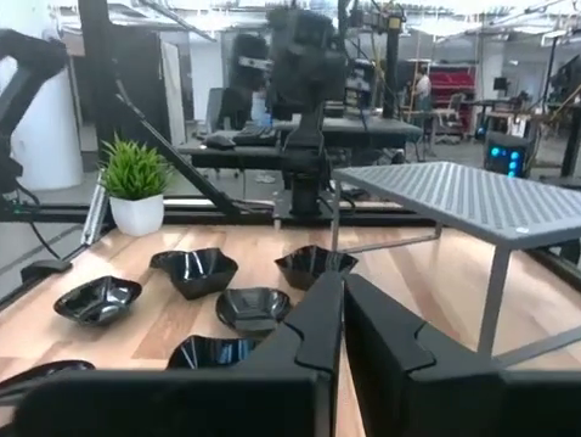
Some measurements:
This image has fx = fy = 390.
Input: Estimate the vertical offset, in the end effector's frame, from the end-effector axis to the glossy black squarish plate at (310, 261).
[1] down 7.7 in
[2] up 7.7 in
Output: [1] down 7.7 in
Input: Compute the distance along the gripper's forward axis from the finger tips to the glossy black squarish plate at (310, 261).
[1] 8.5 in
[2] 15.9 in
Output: [2] 15.9 in
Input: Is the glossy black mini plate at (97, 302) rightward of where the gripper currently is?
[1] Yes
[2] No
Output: [2] No
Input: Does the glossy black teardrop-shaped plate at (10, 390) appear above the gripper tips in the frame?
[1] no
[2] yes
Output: [1] no
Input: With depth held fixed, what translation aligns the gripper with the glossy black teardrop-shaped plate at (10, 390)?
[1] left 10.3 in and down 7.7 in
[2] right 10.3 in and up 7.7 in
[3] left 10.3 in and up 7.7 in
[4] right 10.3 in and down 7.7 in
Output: [1] left 10.3 in and down 7.7 in
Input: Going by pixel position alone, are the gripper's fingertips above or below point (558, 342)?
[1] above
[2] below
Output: [1] above
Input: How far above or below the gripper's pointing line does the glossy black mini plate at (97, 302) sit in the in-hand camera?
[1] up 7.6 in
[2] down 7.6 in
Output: [2] down 7.6 in
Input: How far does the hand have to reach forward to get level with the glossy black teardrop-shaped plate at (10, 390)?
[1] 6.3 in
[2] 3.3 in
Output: [1] 6.3 in
